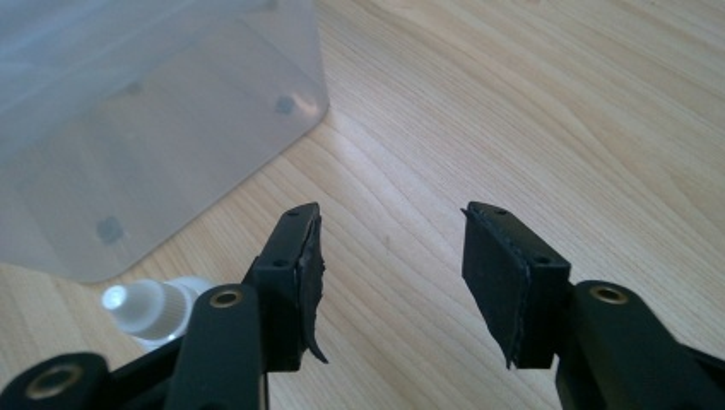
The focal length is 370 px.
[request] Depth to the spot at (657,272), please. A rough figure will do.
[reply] Roughly 17 cm.
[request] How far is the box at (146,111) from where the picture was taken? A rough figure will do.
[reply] Roughly 14 cm.
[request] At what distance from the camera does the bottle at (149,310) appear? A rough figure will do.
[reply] Roughly 10 cm.
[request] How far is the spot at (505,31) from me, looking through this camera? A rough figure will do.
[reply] Roughly 25 cm.
